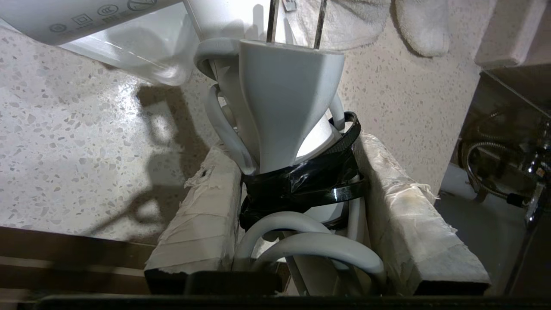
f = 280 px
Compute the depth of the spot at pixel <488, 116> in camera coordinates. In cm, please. The camera is 68.1cm from the spot at pixel <488, 116>.
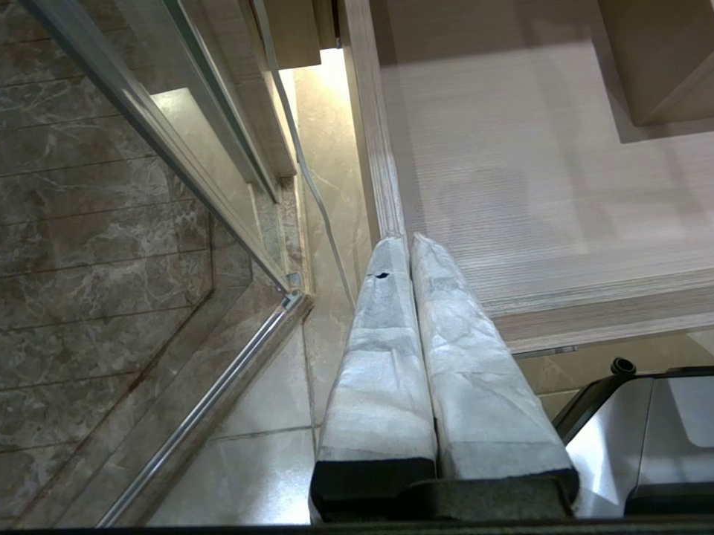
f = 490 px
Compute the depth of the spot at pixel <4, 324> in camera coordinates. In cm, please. The camera is 63.7cm from the spot at pixel <4, 324>.
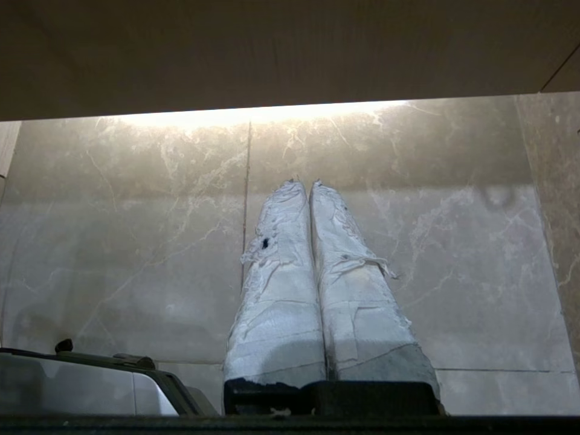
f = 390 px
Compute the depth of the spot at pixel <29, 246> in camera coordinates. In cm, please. The camera is 79.5cm from the spot at pixel <29, 246>.
